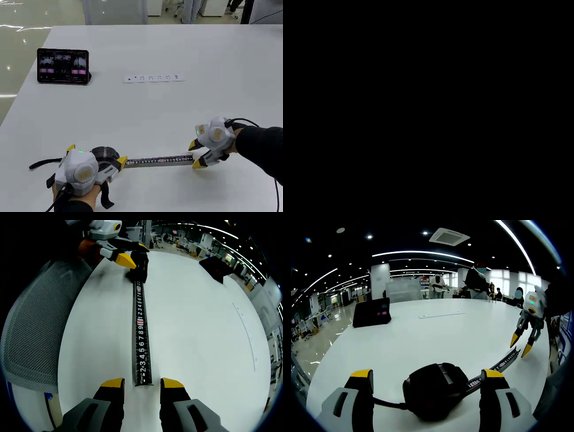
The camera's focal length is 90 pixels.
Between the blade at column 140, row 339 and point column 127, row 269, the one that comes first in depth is the blade at column 140, row 339.
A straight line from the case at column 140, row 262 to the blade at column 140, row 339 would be 7.6 inches long.
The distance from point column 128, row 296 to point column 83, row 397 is 8.7 inches.
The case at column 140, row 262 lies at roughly 7.4 inches from the camera.
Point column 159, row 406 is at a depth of 4.3 inches.
